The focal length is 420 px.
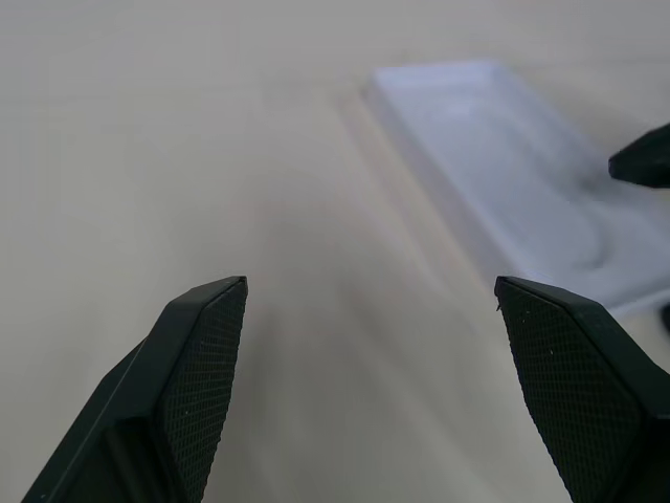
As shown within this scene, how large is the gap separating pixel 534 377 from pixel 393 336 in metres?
0.060

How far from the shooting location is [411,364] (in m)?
0.134

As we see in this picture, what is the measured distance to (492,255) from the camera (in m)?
0.169

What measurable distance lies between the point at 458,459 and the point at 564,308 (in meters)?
0.062

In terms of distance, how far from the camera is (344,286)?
0.151m

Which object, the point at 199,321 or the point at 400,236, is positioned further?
the point at 400,236

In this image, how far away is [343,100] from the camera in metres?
0.224

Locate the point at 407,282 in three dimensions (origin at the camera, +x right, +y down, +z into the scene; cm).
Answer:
(2.7, 1.1, 15.8)

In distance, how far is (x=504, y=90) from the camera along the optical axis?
25.2cm

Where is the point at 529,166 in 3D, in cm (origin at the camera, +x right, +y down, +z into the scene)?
(9.9, -4.5, 21.1)

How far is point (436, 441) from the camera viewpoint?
0.117 metres

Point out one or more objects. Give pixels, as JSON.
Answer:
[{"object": "box", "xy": [501, 178]}]

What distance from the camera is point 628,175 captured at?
0.184m

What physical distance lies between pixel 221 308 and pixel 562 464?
7.0 centimetres

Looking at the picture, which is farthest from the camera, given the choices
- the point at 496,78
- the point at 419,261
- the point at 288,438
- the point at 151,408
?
the point at 496,78

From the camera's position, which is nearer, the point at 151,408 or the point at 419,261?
the point at 151,408

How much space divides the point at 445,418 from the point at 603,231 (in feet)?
0.420

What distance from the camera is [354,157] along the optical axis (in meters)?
0.197
